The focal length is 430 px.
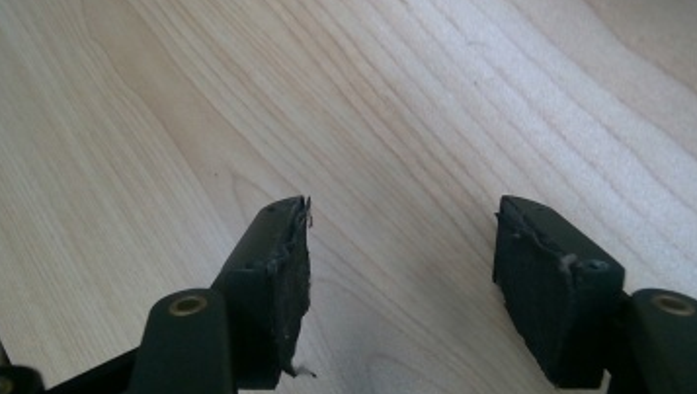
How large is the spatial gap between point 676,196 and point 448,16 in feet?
0.26

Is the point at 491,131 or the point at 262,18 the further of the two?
the point at 262,18

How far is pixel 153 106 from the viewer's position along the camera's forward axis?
168 mm

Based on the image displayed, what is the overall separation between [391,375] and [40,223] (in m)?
0.16

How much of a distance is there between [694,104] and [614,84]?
19mm

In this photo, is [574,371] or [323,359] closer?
[574,371]

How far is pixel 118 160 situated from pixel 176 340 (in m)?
0.13

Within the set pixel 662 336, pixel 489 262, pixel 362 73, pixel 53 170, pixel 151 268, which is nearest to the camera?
pixel 662 336

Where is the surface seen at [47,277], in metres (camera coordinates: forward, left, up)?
(0.178, 0.123, -0.033)

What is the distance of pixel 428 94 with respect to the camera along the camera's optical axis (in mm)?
128

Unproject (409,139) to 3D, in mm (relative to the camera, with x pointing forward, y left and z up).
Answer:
(129, -19, 17)

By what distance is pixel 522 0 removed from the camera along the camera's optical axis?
4.79 inches

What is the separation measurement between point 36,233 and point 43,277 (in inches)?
0.78

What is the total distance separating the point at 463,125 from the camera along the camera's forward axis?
0.404 feet

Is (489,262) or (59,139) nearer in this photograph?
(489,262)

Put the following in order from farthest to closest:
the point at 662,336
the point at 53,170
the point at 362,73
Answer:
1. the point at 53,170
2. the point at 362,73
3. the point at 662,336

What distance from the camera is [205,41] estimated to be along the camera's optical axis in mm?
162

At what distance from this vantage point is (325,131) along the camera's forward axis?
0.14 metres

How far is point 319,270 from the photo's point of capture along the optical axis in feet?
0.44

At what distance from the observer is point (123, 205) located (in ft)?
0.55

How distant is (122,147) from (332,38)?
0.310ft

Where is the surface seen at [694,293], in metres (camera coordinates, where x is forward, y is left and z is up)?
(0.098, -0.084, -0.024)

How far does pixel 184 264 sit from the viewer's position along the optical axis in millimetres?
153
